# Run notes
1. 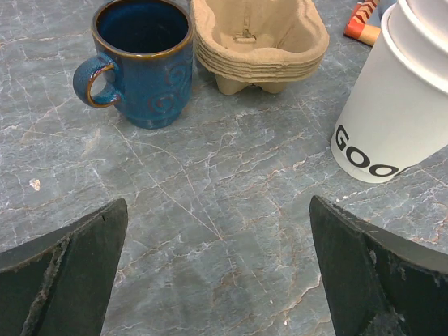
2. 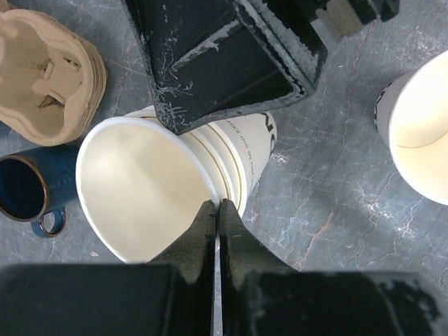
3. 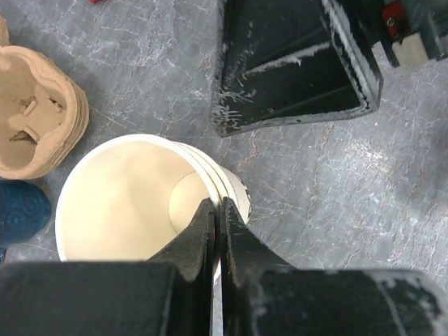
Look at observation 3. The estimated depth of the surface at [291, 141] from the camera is 30.0 centimetres.
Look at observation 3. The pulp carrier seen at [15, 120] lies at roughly 31.6 centimetres from the camera.
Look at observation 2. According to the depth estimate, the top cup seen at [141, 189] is 19.8 centimetres from the camera.
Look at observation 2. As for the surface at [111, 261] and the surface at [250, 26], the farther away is the surface at [111, 261].
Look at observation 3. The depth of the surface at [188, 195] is 21.5 centimetres.
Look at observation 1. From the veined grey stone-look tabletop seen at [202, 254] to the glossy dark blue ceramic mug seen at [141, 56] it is 13.0 centimetres.
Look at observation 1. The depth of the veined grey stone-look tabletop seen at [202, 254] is 21.1 centimetres.
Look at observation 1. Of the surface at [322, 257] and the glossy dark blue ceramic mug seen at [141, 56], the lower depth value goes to the surface at [322, 257].
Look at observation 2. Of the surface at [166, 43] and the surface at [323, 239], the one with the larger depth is the surface at [323, 239].
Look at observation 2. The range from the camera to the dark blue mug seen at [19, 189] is 30.8 centimetres.
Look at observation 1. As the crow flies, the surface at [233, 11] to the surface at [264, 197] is 16.9 centimetres.
